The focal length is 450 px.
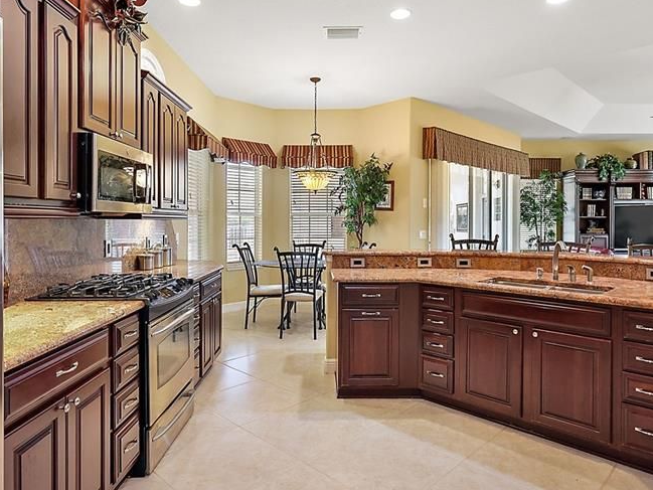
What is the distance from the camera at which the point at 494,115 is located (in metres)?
7.01

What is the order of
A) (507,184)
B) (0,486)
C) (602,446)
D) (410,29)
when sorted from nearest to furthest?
(0,486)
(602,446)
(410,29)
(507,184)

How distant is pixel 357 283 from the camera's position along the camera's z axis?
10.9 feet

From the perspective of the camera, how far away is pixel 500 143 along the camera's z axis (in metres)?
7.95

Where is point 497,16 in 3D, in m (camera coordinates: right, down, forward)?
(1.48, -1.98, 3.80)

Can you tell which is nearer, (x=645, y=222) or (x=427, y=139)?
(x=427, y=139)

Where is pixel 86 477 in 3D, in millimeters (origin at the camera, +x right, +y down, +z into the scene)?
(-994, 960, 1886)

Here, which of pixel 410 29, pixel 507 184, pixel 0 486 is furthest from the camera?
pixel 507 184

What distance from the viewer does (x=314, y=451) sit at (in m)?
2.69

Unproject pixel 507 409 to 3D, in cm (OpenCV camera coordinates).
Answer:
(120, 108, 295)

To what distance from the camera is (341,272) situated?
12.2 feet

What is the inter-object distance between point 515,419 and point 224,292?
4.56 m

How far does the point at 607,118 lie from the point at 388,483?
8160mm

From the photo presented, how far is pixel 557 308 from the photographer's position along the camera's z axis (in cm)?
269

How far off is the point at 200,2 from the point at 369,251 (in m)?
2.49

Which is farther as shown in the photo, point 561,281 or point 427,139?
point 427,139

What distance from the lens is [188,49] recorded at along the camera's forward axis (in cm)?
464

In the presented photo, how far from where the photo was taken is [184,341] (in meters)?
2.97

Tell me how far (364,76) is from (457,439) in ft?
13.7

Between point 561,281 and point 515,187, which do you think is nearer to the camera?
point 561,281

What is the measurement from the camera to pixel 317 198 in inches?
281

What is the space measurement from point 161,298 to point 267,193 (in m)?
4.71

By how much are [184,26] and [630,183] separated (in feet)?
28.8
